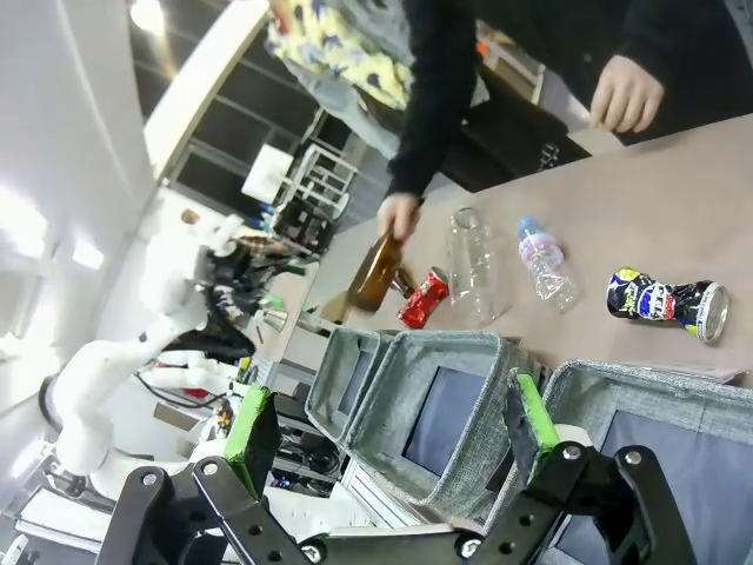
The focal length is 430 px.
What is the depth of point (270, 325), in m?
2.62
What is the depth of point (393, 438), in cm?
69.8
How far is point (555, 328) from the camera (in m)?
0.52
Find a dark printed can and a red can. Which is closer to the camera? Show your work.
Dark printed can: at (659, 300), depth ≈ 35.3 cm
Red can: at (424, 298), depth ≈ 80.9 cm
Comparison: 35.3 < 80.9
Closer to the camera: dark printed can
